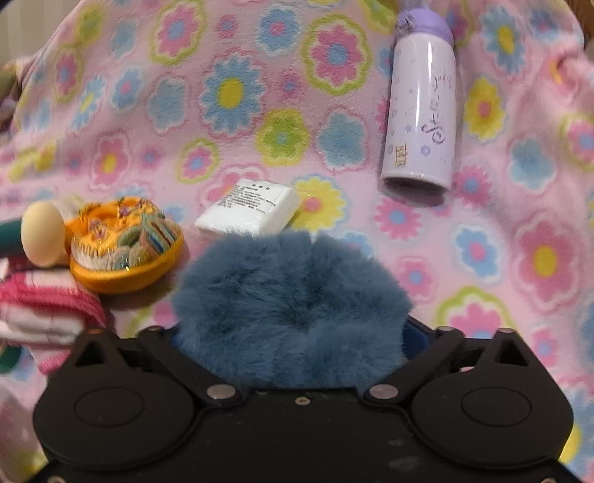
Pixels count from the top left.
Q1. Distance of the orange embroidered dish @ column 126, row 245 from the lens? Roughly is fine.
A1. 0.12 meters.

Q2. Distance of the lilac bottle @ column 420, row 112 from the lens? Roughly is fine.
A2. 0.20 meters.

Q3. Distance of the blue fluffy scrunchie @ column 290, row 297 from the lens? Roughly is fine.
A3. 0.11 meters.

Q4. Distance of the white packet @ column 249, row 212 from the lens? Roughly is fine.
A4. 0.18 meters.

Q5. Distance of the flowered pink blanket @ column 260, row 112 from the lens? Roughly is fine.
A5. 0.23 meters.

Q6. Distance of the surface at column 446, row 278 from the lens? Roughly is fine.
A6. 0.17 meters.

